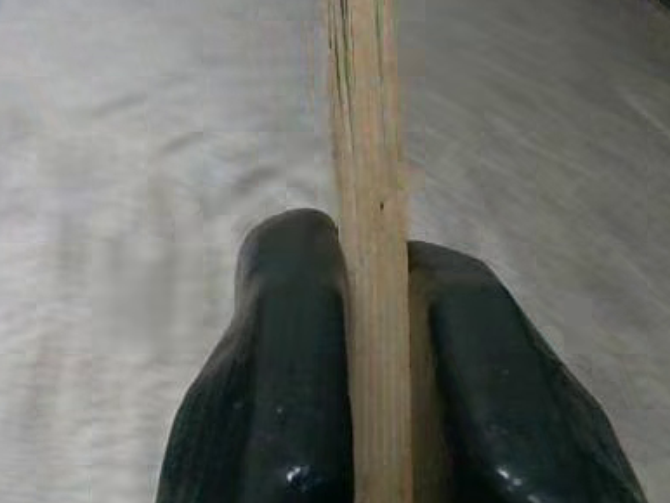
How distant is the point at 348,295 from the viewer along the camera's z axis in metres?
0.075

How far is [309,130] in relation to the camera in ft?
2.536

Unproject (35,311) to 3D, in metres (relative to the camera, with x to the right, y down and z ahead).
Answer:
(-0.217, 0.043, 0.512)

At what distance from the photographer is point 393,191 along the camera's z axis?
78 millimetres

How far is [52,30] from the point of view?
81.9 cm

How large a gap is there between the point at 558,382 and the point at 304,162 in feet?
2.193

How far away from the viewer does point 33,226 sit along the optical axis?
0.575 m

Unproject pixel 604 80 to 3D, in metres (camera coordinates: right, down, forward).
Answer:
(0.409, -0.260, 1.065)

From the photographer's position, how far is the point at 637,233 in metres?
0.765

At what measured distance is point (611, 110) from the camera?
987 mm

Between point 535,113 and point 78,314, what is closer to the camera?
point 78,314

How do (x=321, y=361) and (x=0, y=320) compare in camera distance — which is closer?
(x=321, y=361)

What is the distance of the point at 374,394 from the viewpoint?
73 mm

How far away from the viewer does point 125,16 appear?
0.883m

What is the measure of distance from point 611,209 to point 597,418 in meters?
0.779

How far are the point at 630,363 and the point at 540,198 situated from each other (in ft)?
0.742

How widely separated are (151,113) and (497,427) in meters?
0.720

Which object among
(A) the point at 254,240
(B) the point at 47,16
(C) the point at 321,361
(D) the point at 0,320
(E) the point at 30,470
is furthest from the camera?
(B) the point at 47,16

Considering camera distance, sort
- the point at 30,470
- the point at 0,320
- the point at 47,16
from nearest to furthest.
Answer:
the point at 30,470 → the point at 0,320 → the point at 47,16

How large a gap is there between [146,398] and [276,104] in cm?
42.2

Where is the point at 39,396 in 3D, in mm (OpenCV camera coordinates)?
(-193, 94, 461)

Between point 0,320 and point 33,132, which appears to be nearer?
point 0,320
